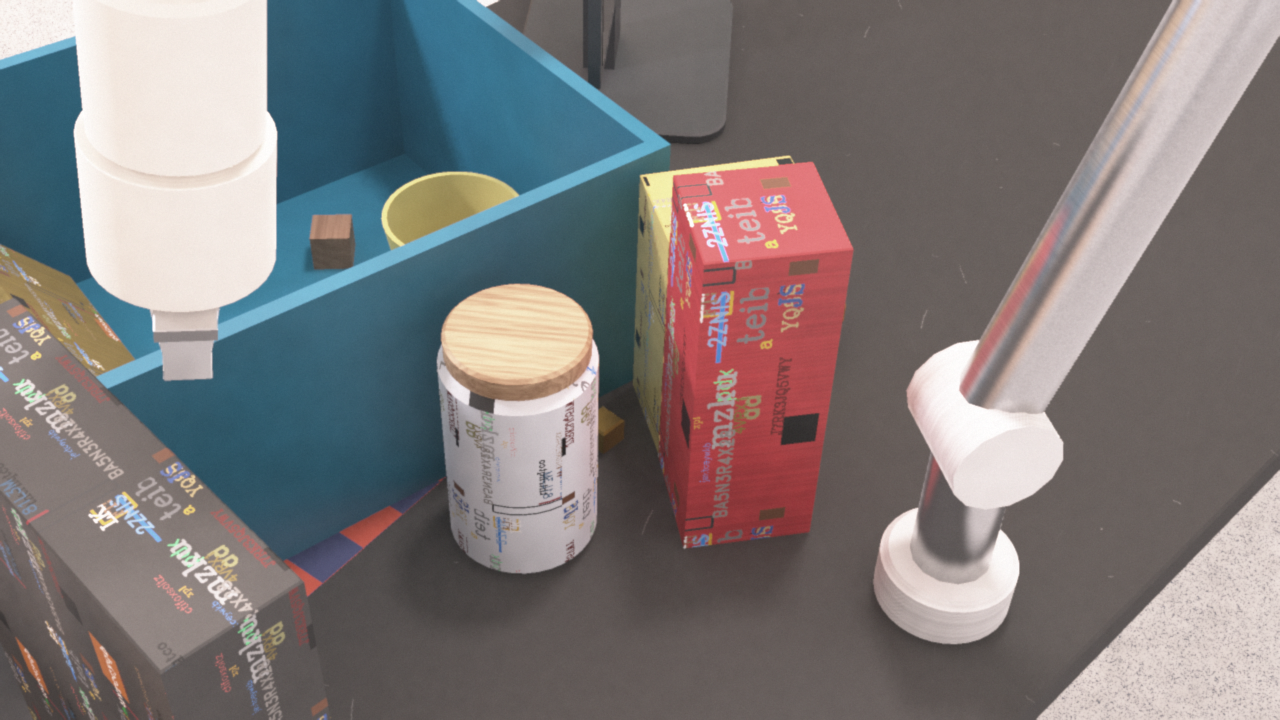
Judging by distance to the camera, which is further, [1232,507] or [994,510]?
[1232,507]

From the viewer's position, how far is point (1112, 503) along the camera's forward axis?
896 mm

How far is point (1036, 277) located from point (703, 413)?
0.622 feet

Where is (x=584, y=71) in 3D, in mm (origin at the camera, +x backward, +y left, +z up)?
(-1206, 44, 228)

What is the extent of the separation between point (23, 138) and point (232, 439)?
290mm

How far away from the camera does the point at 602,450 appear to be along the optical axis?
0.911m

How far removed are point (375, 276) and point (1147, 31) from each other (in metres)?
0.805

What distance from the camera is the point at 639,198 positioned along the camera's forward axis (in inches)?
33.82

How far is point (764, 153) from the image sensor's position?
3.765ft

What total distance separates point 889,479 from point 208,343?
458mm

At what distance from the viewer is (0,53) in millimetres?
2525

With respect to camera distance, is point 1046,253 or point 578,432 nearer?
point 1046,253

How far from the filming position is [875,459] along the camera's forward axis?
3.010ft

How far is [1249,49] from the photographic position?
603 mm

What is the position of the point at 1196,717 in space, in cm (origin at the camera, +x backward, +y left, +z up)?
(-163.1, -59.4, -38.1)

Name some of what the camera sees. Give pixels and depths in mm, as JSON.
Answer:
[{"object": "jar", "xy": [520, 426], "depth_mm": 761}, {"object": "block", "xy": [332, 241], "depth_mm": 1014}]

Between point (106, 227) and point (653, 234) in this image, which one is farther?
point (653, 234)

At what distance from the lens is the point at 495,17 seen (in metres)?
0.953
